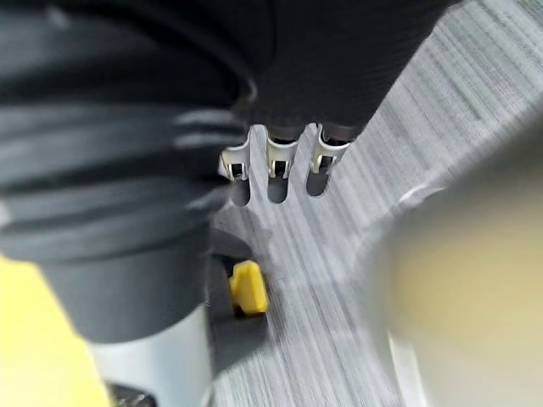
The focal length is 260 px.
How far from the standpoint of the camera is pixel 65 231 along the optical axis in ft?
0.15

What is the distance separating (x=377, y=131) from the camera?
1.895ft

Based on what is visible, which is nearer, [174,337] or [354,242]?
[174,337]

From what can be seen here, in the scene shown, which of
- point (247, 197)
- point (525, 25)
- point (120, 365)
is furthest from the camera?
point (525, 25)

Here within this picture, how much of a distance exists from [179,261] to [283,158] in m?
0.10

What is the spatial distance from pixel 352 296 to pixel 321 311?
0.08 m

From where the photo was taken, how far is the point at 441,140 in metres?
0.52

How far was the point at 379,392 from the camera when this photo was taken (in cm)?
48.5

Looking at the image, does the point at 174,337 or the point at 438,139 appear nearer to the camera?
the point at 174,337

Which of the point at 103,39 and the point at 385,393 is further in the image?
the point at 385,393

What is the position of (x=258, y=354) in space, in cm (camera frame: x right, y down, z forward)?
(-1.0, 34.0, 61.5)

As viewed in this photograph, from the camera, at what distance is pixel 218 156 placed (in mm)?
61

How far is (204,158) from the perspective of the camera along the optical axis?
0.185ft

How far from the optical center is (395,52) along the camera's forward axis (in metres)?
0.06

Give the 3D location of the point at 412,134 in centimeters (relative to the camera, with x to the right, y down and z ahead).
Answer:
(32.0, -17.0, 54.2)

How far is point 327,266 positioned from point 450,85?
1.515 ft

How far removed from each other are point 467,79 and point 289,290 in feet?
1.92

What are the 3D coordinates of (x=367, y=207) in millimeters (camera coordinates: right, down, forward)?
(229, -14, 556)

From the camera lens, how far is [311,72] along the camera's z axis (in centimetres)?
6.3

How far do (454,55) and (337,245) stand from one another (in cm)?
47.3

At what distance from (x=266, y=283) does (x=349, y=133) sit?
1.870 ft

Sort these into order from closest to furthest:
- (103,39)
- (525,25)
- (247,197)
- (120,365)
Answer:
(103,39) < (120,365) < (247,197) < (525,25)

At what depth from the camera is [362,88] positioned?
71 mm
